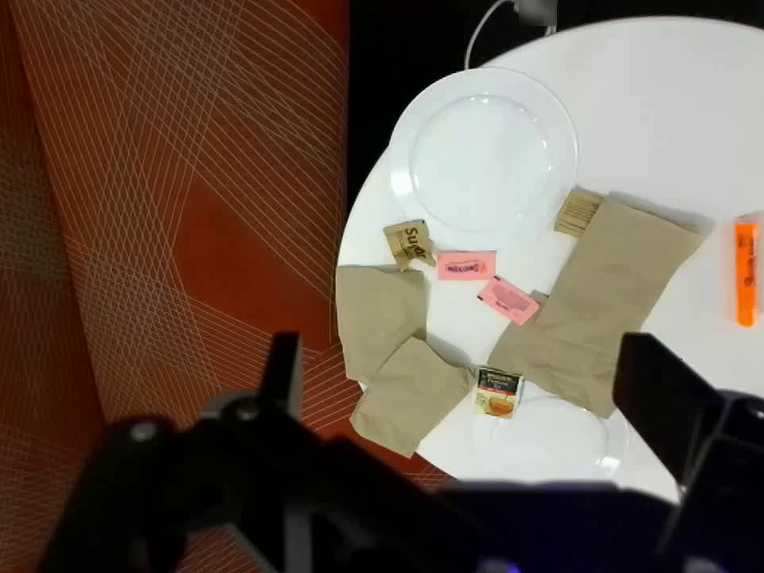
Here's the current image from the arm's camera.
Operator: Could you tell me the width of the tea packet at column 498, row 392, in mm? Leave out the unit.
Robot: 51
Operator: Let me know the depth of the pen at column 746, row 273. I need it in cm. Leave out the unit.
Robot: 58.3
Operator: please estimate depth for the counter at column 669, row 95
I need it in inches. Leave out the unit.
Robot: 21.1
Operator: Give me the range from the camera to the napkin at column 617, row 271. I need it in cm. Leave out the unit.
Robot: 61.4
